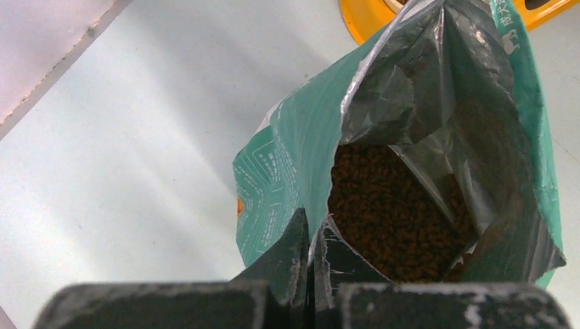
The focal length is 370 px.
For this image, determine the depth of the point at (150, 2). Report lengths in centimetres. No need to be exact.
Somewhere near 51 centimetres.

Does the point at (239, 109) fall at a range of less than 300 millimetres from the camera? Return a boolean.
False

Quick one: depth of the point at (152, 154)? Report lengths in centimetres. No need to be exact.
Somewhere near 50 centimetres.

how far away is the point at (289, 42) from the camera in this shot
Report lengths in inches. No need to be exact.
The depth is 18 inches.

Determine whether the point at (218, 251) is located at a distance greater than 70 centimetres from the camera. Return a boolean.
False

